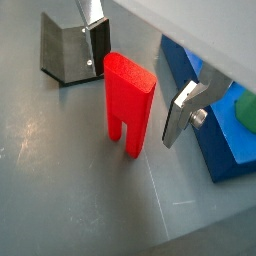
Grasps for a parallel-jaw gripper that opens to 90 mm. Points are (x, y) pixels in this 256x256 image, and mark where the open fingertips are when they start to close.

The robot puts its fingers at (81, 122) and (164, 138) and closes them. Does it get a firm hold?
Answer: No

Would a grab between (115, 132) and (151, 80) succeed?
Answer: Yes

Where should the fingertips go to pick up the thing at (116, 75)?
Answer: [[90, 90], [165, 105]]

